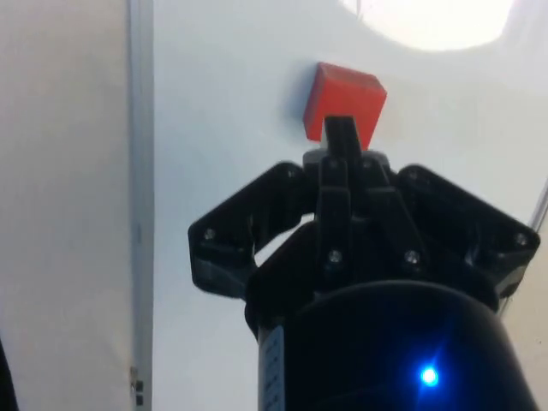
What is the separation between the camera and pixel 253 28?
40.8 cm

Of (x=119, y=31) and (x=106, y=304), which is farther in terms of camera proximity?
(x=106, y=304)

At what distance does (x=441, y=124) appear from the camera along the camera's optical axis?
0.451 m

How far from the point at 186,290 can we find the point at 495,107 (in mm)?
340

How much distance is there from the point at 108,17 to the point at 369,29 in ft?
0.666

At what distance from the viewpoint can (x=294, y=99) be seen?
43.7cm

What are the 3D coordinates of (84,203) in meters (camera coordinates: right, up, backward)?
(-0.179, 0.011, -0.492)

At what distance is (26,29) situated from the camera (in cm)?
41.1

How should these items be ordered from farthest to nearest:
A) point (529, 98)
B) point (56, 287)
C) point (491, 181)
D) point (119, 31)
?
1. point (56, 287)
2. point (491, 181)
3. point (529, 98)
4. point (119, 31)

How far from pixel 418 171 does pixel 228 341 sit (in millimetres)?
433

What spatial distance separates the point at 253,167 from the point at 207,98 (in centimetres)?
7.3

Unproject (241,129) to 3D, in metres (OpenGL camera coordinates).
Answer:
(-0.030, 0.074, -0.450)

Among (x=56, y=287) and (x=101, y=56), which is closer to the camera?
(x=101, y=56)

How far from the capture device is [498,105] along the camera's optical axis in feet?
1.458

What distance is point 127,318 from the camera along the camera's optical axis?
568 millimetres

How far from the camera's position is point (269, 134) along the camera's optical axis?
45.3 centimetres

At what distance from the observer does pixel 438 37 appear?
41.4 cm

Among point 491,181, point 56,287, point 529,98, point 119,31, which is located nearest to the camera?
point 119,31

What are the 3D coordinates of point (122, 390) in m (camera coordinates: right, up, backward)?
(-0.184, -0.210, -0.628)

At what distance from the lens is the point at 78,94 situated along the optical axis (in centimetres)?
43.8

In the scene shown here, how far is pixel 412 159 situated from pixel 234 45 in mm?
185

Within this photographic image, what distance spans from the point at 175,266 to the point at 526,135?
0.349 meters

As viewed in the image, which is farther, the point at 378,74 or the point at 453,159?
the point at 453,159
